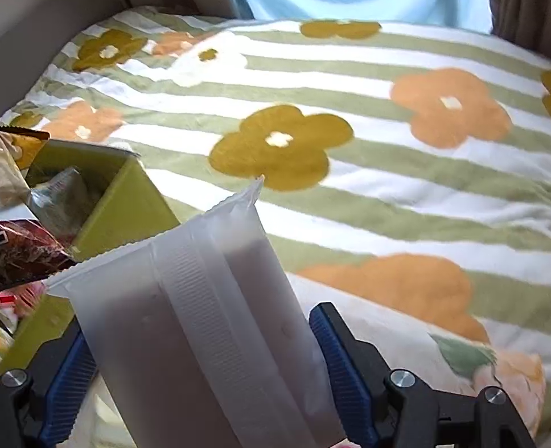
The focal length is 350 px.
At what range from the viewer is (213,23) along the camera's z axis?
50.80 inches

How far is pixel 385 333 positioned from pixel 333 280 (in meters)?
0.197

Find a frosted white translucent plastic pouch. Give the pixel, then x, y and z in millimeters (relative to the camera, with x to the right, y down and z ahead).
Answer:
(205, 358), at (-17, 35, 83)

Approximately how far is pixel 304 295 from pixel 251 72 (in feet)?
2.539

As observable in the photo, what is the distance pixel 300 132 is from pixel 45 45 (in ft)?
3.926

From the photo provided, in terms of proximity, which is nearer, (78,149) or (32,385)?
(32,385)

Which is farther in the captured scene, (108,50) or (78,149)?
(108,50)

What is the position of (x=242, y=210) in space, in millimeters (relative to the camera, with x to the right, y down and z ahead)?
(-10, -4, 102)

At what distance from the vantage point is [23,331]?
214mm

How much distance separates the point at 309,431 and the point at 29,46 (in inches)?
62.79

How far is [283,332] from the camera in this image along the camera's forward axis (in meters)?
0.090

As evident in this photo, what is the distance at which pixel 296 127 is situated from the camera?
0.745m

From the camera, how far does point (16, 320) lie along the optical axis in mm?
346

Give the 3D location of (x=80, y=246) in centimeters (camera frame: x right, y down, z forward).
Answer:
(-15.8, 1.9, 25.4)

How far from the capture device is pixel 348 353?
0.086m

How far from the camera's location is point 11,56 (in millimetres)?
991

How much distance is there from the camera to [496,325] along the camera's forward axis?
37.0cm

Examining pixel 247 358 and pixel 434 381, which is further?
pixel 434 381
